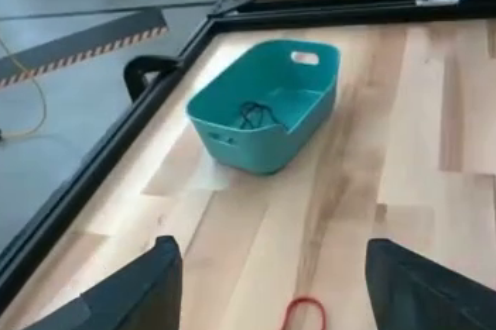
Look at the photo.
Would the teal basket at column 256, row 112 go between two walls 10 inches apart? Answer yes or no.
Yes.
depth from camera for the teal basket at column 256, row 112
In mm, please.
496 millimeters or so.
